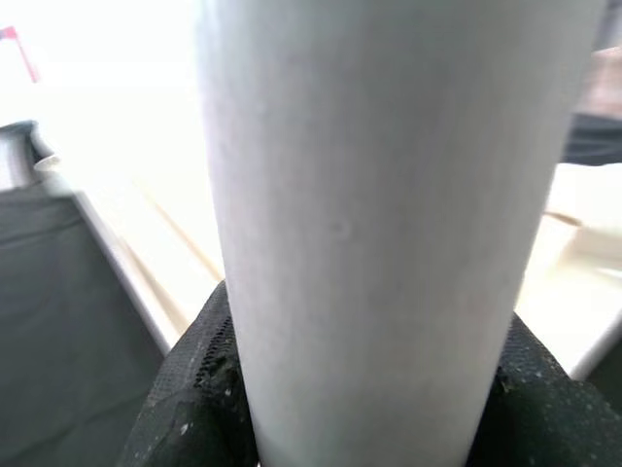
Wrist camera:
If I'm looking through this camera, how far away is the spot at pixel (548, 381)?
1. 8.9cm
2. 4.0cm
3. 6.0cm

3

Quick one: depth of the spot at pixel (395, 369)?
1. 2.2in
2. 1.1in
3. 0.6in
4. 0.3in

1

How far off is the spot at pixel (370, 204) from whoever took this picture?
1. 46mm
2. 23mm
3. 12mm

1

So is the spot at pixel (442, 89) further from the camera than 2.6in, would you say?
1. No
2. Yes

1

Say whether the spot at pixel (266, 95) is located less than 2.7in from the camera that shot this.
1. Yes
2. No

1

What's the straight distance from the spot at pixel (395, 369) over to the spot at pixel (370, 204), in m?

0.025m

